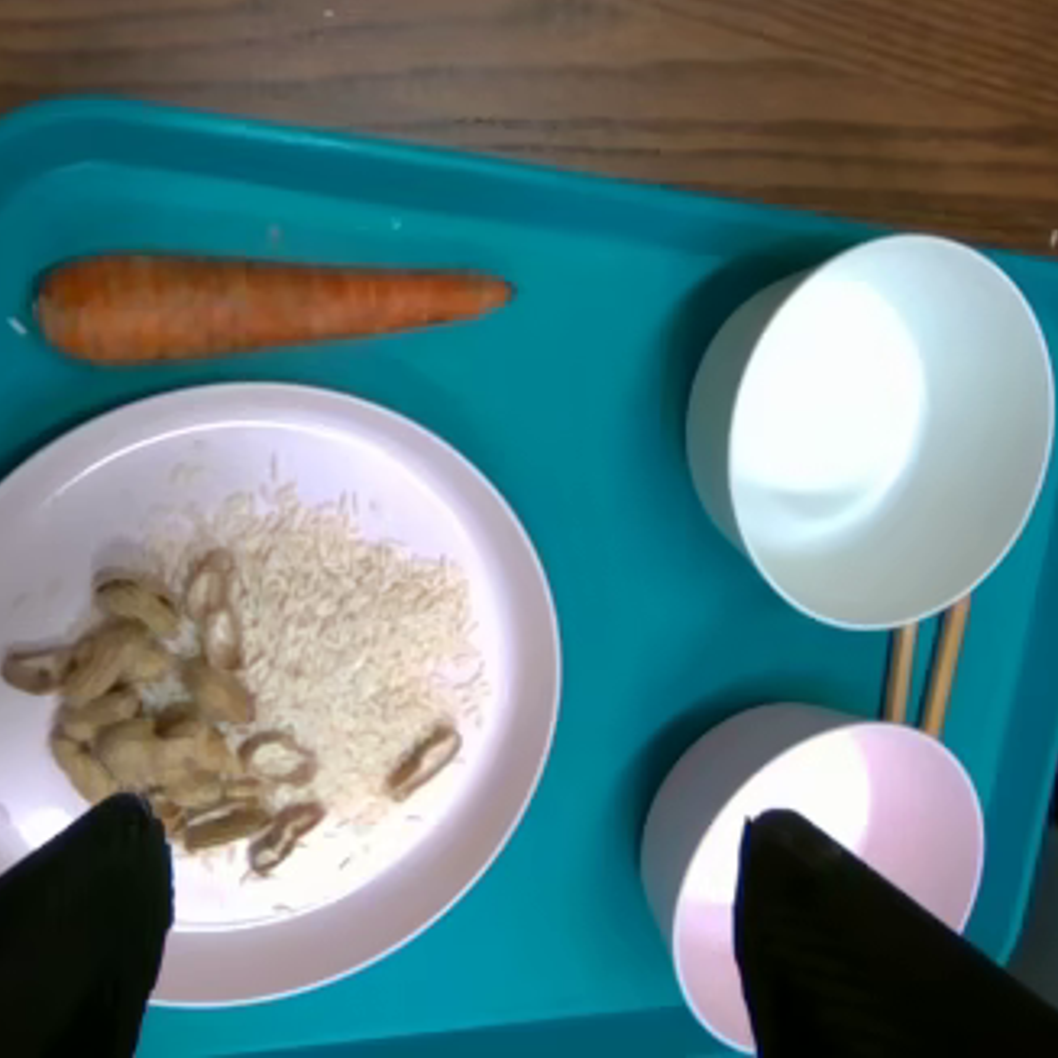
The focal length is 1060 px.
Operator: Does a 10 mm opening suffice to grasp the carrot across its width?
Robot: no
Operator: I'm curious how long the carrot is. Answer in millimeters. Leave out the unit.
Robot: 122
